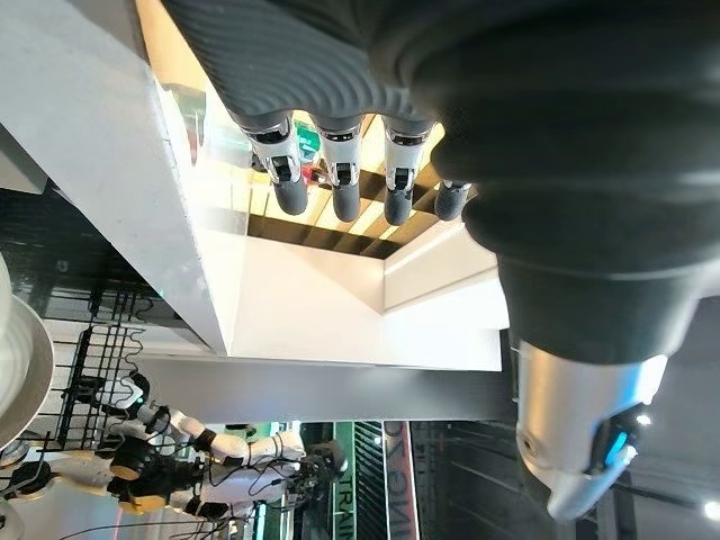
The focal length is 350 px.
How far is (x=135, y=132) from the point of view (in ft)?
0.344

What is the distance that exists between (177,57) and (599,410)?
13.7 cm

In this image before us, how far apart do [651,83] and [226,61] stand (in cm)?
7.2

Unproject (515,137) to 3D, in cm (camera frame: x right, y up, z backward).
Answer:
(2.2, 2.3, -5.3)

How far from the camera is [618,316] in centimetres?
5.7

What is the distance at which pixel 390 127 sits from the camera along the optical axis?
0.447 feet

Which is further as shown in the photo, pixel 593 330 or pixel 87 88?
pixel 87 88

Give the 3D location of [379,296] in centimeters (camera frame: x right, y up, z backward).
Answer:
(6.2, -3.3, -154.4)

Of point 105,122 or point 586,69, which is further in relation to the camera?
point 105,122

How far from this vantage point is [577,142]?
0.160 feet

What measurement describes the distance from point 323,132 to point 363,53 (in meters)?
0.064

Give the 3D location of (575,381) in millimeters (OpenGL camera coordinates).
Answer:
(41, -18, -70)

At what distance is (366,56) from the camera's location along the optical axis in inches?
2.56

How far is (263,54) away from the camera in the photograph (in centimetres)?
6.9

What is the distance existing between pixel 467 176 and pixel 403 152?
0.334 ft

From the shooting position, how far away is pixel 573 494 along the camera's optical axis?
8.9cm

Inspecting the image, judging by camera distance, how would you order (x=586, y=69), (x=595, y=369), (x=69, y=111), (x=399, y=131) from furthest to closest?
(x=399, y=131) → (x=69, y=111) → (x=595, y=369) → (x=586, y=69)

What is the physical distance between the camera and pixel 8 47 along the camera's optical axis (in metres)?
0.075

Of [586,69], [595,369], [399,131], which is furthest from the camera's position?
[399,131]

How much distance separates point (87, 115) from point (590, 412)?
144 mm

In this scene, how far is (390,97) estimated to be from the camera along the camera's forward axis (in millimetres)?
83

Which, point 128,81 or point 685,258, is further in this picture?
point 128,81
